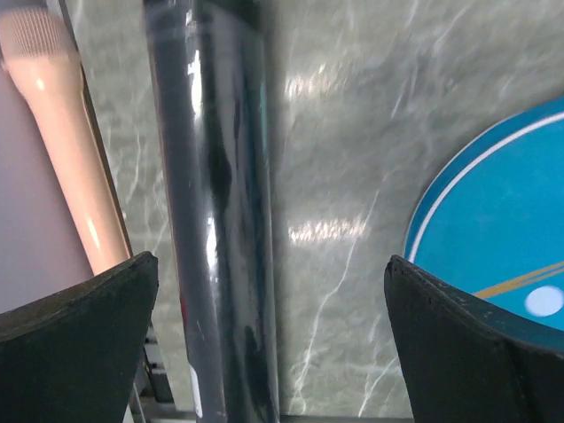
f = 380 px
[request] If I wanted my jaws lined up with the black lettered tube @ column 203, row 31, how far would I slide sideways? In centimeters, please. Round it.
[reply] Left 4 centimeters.
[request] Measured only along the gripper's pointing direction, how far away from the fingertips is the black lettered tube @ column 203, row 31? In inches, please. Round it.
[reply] 5 inches.
